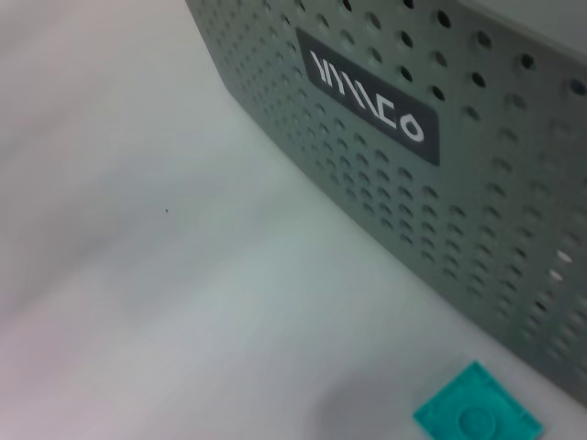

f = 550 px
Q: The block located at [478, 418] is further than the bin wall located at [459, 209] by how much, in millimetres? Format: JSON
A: {"result_mm": 44}
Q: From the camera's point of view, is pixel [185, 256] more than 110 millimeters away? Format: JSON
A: {"result": true}
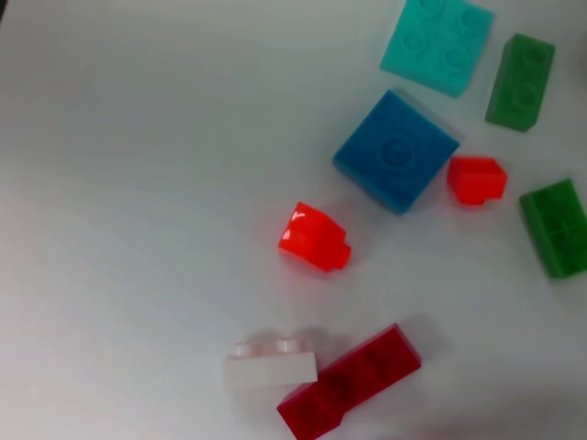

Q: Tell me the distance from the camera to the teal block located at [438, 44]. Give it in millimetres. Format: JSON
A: {"result_mm": 201}
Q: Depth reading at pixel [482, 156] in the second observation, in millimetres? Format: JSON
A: {"result_mm": 206}
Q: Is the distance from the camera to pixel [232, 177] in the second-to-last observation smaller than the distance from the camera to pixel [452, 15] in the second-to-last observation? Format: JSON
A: {"result": false}
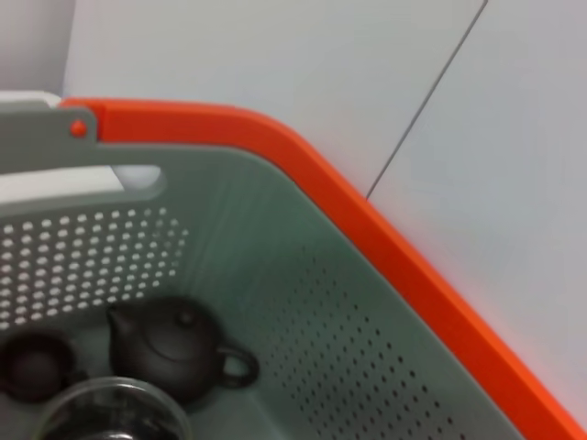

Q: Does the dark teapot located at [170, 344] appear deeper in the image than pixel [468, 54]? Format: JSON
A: {"result": true}
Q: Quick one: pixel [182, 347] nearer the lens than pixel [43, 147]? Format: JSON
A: {"result": false}
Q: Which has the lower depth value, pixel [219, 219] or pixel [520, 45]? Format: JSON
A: {"result": "pixel [520, 45]"}
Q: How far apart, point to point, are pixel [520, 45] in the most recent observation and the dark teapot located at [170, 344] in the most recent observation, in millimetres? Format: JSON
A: {"result_mm": 273}
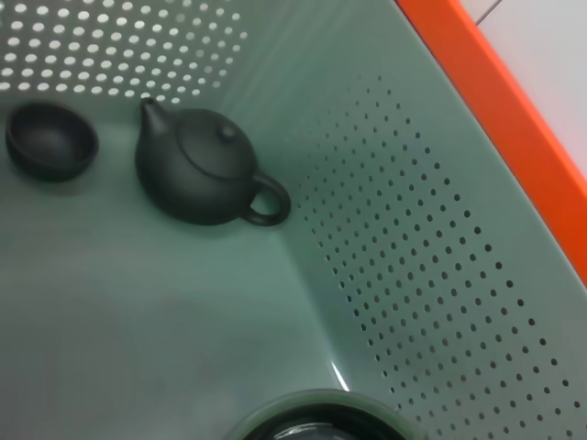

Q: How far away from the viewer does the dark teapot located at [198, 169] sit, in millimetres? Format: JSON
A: {"result_mm": 328}
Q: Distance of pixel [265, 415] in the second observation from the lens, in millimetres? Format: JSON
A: {"result_mm": 193}
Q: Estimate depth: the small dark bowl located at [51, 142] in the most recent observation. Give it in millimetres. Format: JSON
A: {"result_mm": 316}
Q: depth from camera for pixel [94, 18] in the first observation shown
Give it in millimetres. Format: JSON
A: {"result_mm": 376}
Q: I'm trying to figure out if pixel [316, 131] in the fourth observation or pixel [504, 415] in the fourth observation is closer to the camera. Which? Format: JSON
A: {"result": "pixel [504, 415] in the fourth observation"}
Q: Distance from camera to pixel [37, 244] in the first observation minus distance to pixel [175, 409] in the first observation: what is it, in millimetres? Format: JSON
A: {"result_mm": 59}
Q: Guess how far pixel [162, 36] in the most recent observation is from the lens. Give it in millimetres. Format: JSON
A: {"result_mm": 319}
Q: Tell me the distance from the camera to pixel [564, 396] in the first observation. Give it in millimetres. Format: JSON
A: {"result_mm": 201}
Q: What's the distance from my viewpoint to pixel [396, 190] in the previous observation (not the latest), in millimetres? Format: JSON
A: {"result_mm": 319}
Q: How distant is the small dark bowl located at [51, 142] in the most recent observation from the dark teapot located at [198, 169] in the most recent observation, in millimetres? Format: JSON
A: {"result_mm": 83}
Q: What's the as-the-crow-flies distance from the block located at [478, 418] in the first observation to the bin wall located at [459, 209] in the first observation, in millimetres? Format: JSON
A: {"result_mm": 88}
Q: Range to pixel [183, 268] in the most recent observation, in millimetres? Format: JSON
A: {"result_mm": 338}
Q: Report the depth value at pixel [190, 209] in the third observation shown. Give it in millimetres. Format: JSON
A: {"result_mm": 376}
